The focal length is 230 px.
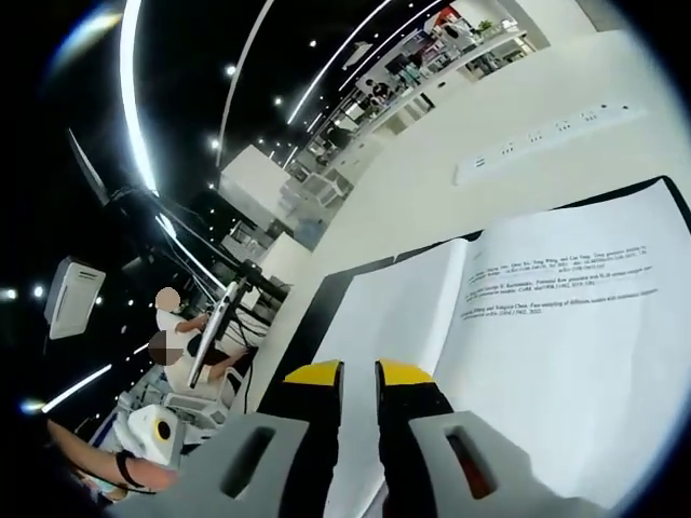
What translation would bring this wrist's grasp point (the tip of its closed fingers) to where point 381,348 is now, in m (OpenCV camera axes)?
(0.020, 0.012, 0.066)

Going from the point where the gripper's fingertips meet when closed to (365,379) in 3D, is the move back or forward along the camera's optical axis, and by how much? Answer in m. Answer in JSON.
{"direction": "forward", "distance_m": 0.055}

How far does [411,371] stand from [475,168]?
262 millimetres

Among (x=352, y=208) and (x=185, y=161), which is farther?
(x=185, y=161)

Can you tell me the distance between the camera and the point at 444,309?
157 millimetres

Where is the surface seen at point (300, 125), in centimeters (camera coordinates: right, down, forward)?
(-120.2, -310.5, 434.9)

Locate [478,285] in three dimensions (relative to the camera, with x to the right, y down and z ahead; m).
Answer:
(0.087, 0.015, 0.142)

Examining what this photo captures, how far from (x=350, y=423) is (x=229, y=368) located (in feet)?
5.28

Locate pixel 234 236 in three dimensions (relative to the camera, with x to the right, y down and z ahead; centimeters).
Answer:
(-269.1, -61.1, 462.4)

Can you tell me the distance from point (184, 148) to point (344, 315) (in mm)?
3983

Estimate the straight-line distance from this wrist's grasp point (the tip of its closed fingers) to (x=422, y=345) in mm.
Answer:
53

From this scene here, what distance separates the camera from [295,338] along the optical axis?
14.36 inches

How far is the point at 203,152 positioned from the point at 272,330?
410.3cm

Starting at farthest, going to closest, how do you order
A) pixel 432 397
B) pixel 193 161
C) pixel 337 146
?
pixel 337 146, pixel 193 161, pixel 432 397

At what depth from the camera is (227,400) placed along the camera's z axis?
3.831 feet

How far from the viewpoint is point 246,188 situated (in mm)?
3910

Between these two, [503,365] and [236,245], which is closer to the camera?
[503,365]

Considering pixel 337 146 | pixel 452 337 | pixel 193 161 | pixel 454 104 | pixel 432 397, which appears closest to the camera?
pixel 432 397

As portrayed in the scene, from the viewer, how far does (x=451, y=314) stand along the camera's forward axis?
0.484ft

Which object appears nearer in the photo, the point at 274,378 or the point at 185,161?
the point at 274,378

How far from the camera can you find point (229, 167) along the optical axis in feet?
12.62

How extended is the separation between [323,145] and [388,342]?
194.72 inches

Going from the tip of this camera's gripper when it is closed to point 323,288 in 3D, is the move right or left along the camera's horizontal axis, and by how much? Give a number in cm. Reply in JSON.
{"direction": "left", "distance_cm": 5.9}

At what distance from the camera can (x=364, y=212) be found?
0.50m

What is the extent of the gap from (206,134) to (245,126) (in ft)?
3.34

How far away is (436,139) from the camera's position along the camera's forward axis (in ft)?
1.42

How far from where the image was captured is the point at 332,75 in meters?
3.81
